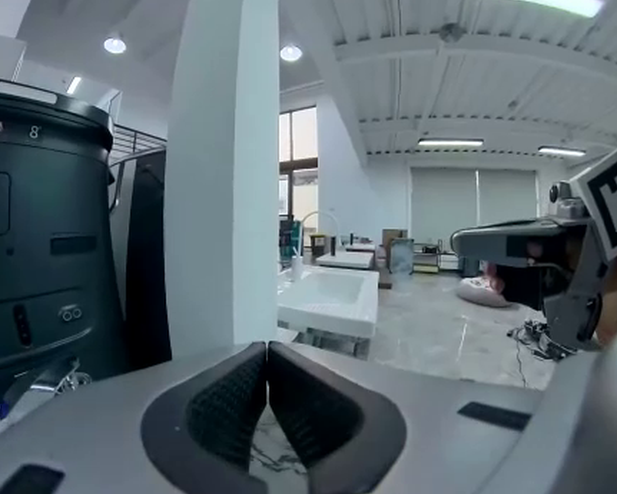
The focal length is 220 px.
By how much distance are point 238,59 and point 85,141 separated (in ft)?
1.371

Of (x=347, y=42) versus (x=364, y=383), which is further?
(x=347, y=42)

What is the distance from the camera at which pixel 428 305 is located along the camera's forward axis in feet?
9.633

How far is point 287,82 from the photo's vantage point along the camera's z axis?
506.9cm

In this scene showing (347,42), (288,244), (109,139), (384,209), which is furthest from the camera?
(384,209)

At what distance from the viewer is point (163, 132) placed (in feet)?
16.417

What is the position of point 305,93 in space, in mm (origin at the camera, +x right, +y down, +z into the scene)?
(81, -4359, 5408)

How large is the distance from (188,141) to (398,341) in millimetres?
2309

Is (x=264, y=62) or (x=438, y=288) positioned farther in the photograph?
(x=438, y=288)

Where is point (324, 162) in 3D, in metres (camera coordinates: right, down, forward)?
(0.459, -2.192, 5.470)

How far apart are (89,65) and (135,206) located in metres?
6.005

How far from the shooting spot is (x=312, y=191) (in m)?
5.861

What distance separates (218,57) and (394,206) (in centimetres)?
538.2

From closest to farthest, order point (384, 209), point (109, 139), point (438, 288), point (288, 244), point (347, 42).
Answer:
point (109, 139) → point (347, 42) → point (438, 288) → point (288, 244) → point (384, 209)

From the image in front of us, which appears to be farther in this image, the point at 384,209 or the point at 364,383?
the point at 384,209

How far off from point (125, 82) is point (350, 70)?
222.39 inches

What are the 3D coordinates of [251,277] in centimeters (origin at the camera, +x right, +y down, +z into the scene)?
(-12.7, 6.9, 47.1)

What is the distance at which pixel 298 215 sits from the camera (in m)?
6.007

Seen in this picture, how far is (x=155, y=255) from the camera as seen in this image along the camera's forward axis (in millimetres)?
640

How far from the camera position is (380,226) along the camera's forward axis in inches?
210.01

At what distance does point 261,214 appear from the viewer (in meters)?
0.494

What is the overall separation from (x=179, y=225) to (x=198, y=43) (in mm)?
516

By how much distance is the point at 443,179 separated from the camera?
16.302 feet
